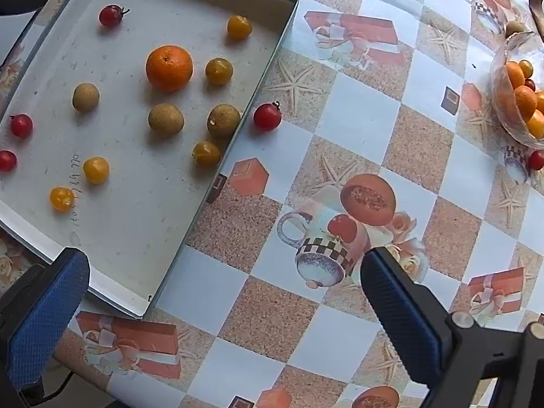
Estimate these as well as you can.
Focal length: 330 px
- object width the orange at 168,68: 3.8 centimetres
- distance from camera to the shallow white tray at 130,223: 26.1 centimetres
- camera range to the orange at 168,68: 24.6 centimetres
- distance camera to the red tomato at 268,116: 25.3 centimetres
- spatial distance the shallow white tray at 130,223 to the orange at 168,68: 13.0 centimetres
